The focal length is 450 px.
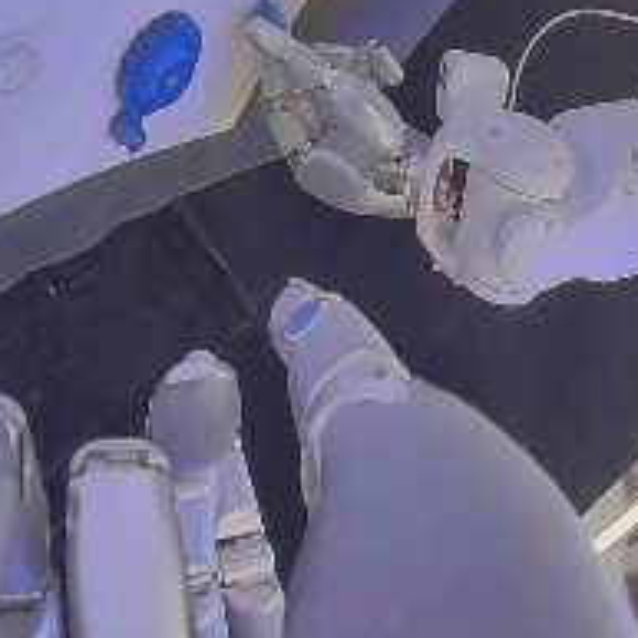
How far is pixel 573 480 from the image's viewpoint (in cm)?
103.0

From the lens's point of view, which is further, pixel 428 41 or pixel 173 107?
pixel 428 41

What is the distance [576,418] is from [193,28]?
1.083m

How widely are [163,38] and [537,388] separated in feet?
3.273

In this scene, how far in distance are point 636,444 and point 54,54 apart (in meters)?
1.297

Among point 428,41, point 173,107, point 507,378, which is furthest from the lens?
point 507,378

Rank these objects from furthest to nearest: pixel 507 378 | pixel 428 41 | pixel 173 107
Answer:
pixel 507 378 → pixel 428 41 → pixel 173 107

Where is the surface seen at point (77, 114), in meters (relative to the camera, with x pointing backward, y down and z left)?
(-0.253, -0.109, 0.147)

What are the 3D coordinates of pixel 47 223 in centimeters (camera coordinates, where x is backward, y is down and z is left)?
(-30.1, -6.6, 19.8)

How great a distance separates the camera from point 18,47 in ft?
0.595

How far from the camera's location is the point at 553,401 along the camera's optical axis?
1004 millimetres

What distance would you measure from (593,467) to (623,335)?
0.957ft

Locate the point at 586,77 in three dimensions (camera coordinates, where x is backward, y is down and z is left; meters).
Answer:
(-0.667, -0.353, -0.443)

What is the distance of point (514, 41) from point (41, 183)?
72.2 centimetres

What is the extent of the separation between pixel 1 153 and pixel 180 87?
0.117 m

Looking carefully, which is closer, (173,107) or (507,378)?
(173,107)

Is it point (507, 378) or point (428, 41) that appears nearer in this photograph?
point (428, 41)

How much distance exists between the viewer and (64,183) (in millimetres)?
287

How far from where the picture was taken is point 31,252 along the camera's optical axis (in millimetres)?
305

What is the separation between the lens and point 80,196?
316 mm

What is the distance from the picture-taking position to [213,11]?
0.290 m

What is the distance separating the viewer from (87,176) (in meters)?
0.308

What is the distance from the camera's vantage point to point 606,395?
980mm
